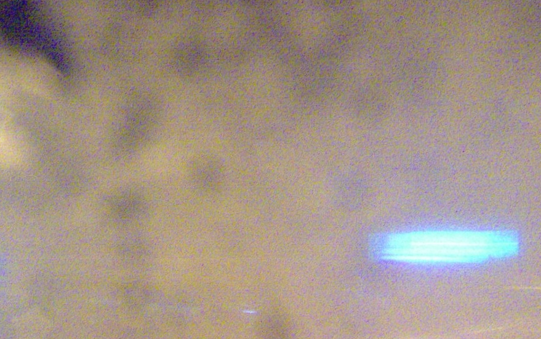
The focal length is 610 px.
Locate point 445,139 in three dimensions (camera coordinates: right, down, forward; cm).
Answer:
(167, -26, 638)

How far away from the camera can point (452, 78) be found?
20.9 feet

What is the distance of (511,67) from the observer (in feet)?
20.0

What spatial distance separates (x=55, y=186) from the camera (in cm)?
973

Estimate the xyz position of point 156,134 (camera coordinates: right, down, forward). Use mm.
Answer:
(-1582, -477, 8404)

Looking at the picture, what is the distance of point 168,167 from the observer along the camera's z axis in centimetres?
835

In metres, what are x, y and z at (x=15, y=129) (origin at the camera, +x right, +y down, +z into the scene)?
(-4.32, -0.69, 10.03)

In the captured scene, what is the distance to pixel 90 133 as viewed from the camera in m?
9.14

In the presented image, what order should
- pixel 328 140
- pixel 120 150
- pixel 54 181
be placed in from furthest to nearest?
1. pixel 54 181
2. pixel 120 150
3. pixel 328 140

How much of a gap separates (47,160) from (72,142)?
682mm

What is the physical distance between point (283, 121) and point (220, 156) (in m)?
1.00

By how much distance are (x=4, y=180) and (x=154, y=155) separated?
12.0 feet

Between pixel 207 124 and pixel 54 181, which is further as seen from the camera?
pixel 54 181

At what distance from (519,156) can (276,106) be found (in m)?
2.64

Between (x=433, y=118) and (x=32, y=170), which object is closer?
(x=433, y=118)

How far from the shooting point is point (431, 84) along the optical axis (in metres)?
6.48

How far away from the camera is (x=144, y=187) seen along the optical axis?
28.2 feet

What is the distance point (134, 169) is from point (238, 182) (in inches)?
71.7

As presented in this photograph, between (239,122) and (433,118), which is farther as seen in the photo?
(239,122)

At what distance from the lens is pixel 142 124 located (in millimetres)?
8624

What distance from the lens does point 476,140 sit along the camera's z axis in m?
6.28

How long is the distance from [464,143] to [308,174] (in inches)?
66.5

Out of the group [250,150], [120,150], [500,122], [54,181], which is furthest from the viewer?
[54,181]
